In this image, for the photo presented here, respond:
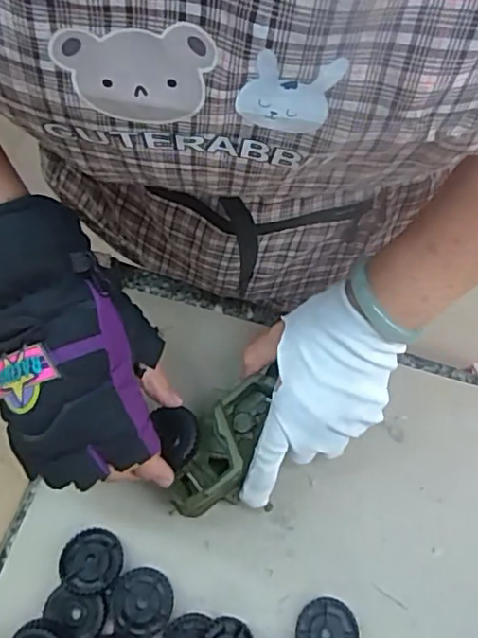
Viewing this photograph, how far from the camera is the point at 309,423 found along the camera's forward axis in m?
0.415

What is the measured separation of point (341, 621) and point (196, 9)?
0.434 meters

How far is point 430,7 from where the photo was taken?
6.41 inches

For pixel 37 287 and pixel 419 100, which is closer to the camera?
pixel 419 100

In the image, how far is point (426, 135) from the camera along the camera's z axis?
0.203 meters

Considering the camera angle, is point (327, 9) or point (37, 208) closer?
point (327, 9)

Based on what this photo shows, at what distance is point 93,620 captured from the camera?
0.467 meters

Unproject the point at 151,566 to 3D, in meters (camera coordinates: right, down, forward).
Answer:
(-0.063, 0.180, 0.482)

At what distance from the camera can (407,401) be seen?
1.660 ft

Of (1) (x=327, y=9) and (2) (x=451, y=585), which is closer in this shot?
(1) (x=327, y=9)

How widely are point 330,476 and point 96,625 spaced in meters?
0.199

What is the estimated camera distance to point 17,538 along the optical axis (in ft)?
1.611

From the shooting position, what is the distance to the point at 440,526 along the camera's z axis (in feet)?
1.582

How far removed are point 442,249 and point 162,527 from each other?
306 millimetres

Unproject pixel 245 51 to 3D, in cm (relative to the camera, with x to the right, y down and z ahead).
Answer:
(0.2, -8.4, 17.5)

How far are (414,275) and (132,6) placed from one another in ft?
0.803

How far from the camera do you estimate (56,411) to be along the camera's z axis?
0.368 metres

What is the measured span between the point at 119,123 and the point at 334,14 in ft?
0.292

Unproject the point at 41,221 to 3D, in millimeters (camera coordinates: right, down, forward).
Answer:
(-119, -62, 365)

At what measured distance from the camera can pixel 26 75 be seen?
19.4cm

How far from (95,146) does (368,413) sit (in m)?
0.278

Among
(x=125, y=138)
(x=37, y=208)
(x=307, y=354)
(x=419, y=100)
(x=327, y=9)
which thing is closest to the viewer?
(x=327, y=9)

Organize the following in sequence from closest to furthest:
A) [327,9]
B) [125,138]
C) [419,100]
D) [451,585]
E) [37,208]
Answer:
[327,9], [419,100], [125,138], [37,208], [451,585]
